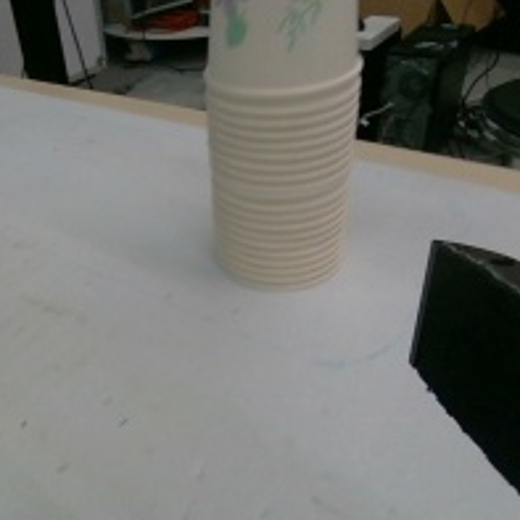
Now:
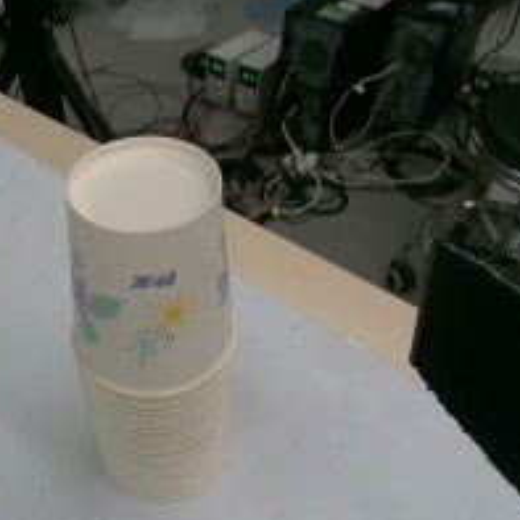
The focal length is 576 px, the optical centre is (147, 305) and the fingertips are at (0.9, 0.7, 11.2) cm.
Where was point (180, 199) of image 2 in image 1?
out of view
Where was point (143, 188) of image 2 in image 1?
out of view
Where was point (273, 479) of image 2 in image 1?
[398, 265]
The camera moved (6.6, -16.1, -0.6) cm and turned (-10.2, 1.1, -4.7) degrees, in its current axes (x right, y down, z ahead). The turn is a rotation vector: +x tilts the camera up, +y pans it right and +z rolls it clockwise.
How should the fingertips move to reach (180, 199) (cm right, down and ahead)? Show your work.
Match in image 1: out of view, so can't triangulate
Depth by eye ~ 19.5 cm
Right of the camera = (x - centre x) * depth / focal length = (180 - 147) * 19.5 / 576 = 1.1 cm
Down from the camera = (y - centre y) * depth / focal length = (199 - 305) * 19.5 / 576 = -3.6 cm
From the fingertips = (right, down, depth) - fingertips = (1.1, -3.6, 19.5) - (0.9, 0.7, 11.2) = (0.2, -4.3, 8.3) cm
Is that point where the fingertips would close? no
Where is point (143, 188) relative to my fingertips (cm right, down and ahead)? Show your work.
Match in image 1: out of view, so can't triangulate
Depth by eye ~ 20.0 cm
Right of the camera = (x - centre x) * depth / focal length = (143 - 147) * 20.0 / 576 = -0.1 cm
Down from the camera = (y - centre y) * depth / focal length = (188 - 305) * 20.0 / 576 = -4.1 cm
From the fingertips = (right, down, depth) - fingertips = (-0.1, -4.1, 20.0) - (0.9, 0.7, 11.2) = (-1.0, -4.8, 8.8) cm
Is that point where the fingertips would close? no
